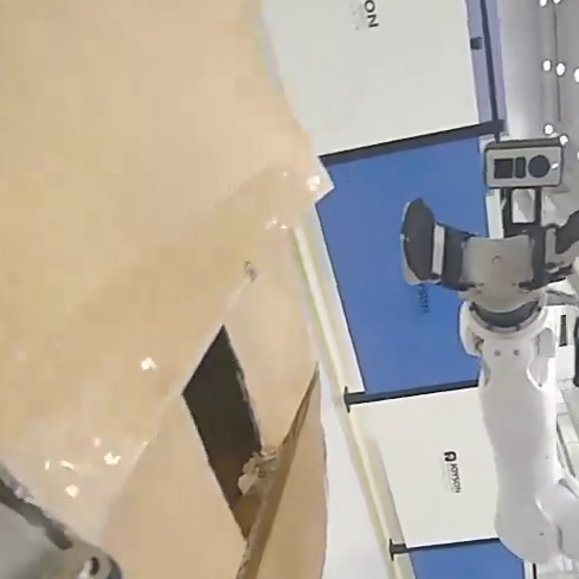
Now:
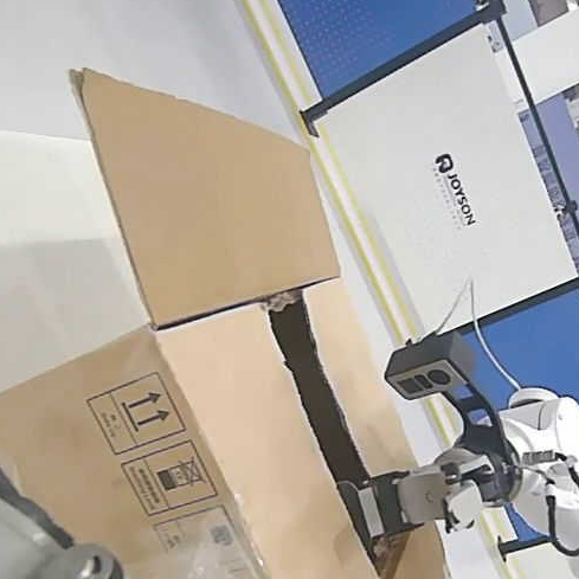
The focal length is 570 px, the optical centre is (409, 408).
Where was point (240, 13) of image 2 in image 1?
out of view
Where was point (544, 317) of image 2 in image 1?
[435, 159]
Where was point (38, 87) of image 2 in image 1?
out of view
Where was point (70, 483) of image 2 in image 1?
out of view
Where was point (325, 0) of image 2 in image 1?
out of view
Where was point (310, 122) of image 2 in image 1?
out of view
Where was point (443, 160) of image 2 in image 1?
out of view
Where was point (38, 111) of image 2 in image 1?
out of view
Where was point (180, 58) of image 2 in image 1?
out of view
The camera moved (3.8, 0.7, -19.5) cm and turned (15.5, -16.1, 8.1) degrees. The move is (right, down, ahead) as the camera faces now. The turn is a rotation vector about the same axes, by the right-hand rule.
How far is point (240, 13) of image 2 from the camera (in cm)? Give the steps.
Match in image 1: out of view, so can't triangulate
Estimated depth ≈ 270.5 cm
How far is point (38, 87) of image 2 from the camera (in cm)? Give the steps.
Match in image 1: out of view, so can't triangulate
Estimated depth ≈ 133.7 cm
